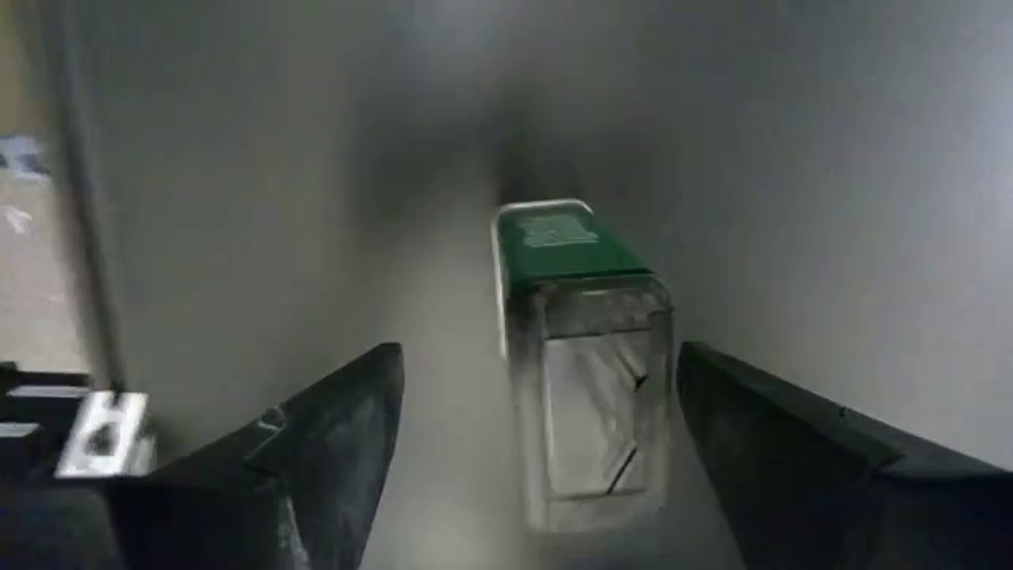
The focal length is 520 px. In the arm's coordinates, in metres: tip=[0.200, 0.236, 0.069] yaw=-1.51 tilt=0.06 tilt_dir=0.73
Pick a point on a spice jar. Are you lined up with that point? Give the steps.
Spice jar: at (578, 357)
Where the gripper would land: (552, 368)
Gap right in the image ≈ 0.005 m
Gap up in the image ≈ 0.004 m
Image right, in the arm's axes = (cos(yaw), sin(yaw)) = (cos(-1.51), sin(-1.51)) = (0.061, -0.998)
Image up, in the arm's axes = (-sin(yaw), cos(yaw)) = (0.998, 0.061)
Move = gap right × image right + gap up × image up = 0.005 × (0.061, -0.998) + 0.004 × (0.998, 0.061) = (0.004, -0.005) m
Target = tip + move = (0.200, 0.236) + (0.004, -0.005) = (0.204, 0.231) m
Distance to move = √(0.004² + (-0.005)²) = 0.006 m
Lined up (within 0.02 m)? 0.006 < 0.02, so yes
